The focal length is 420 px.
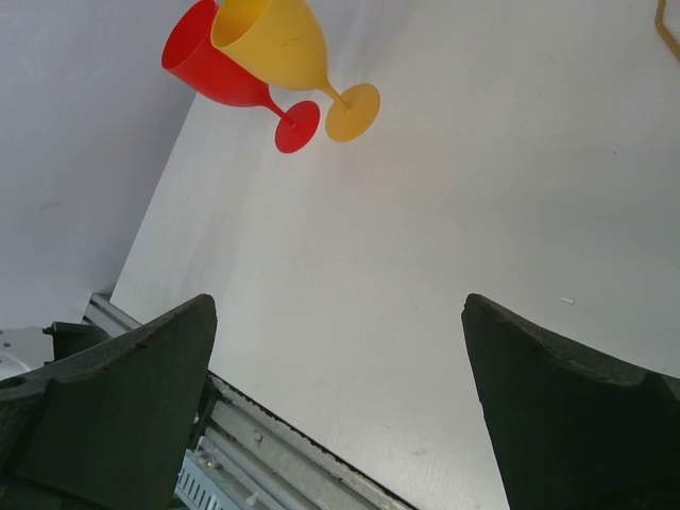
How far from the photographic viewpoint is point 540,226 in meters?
0.31

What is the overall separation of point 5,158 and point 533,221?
2.326 ft

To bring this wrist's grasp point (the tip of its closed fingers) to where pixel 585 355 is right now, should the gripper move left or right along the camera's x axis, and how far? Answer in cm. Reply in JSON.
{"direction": "right", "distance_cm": 5.5}

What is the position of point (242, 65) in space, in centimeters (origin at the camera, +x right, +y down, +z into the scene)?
(-9.0, -17.0, 37.1)

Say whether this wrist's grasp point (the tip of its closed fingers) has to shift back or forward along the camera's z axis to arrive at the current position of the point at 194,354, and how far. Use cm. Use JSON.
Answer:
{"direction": "back", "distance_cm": 2.3}

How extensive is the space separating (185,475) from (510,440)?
450 millimetres

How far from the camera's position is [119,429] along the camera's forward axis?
8.4 cm

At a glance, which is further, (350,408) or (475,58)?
(475,58)

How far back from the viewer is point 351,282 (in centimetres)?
40.2

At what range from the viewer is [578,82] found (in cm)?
33.0

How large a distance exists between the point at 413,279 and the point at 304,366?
0.14m

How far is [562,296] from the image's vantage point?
0.949 ft

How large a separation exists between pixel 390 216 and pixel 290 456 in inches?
9.55

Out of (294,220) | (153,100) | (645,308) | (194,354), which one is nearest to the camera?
(194,354)

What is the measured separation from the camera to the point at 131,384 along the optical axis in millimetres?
89

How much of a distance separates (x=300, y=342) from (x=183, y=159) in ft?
1.39

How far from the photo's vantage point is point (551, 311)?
0.953 feet

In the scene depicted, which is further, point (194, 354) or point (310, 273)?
point (310, 273)

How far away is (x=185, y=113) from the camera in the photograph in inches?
30.62

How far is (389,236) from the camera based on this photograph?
39.3 centimetres

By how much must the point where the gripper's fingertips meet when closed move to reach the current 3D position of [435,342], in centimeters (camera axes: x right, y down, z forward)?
(7.6, 5.4, 18.4)

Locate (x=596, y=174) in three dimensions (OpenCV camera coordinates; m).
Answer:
(0.185, -0.058, 0.301)

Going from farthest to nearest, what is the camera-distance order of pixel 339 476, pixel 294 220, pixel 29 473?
pixel 294 220 → pixel 339 476 → pixel 29 473

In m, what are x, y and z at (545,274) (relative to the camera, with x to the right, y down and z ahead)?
(0.147, 0.014, 0.300)

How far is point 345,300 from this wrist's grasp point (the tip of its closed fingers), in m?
0.25

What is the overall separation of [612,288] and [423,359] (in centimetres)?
14.4

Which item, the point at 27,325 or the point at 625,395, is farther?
the point at 27,325
